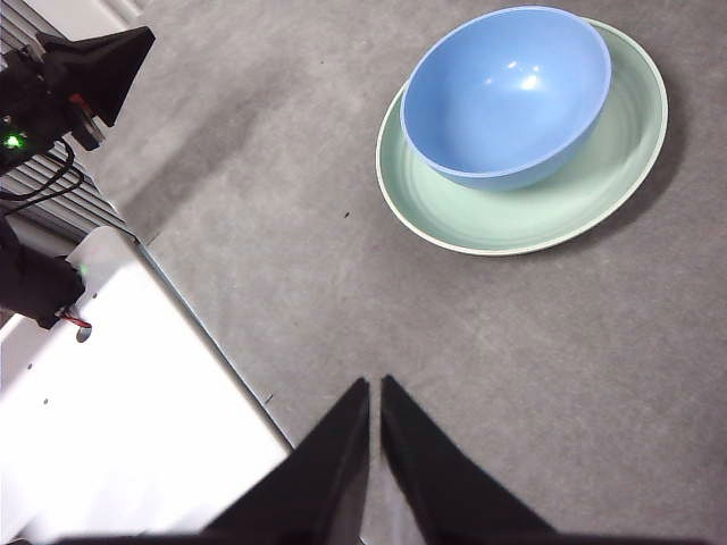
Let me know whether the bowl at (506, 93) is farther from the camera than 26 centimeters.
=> yes
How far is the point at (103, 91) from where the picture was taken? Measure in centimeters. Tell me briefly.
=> The camera is separated from the point at (103, 91) by 40.7 centimeters.
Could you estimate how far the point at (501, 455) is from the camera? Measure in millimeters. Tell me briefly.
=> Relative to the camera, the point at (501, 455) sits at a depth of 308 millimeters.
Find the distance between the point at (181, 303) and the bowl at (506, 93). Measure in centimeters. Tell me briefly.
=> The real-world distance between the point at (181, 303) and the bowl at (506, 93) is approximately 32.9 centimeters.
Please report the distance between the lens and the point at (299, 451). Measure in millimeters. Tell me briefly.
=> The z-distance from the camera to the point at (299, 451) is 87 millimeters.
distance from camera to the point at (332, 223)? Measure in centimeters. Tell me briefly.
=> Seen from the camera, the point at (332, 223) lies at a depth of 42.8 centimeters.
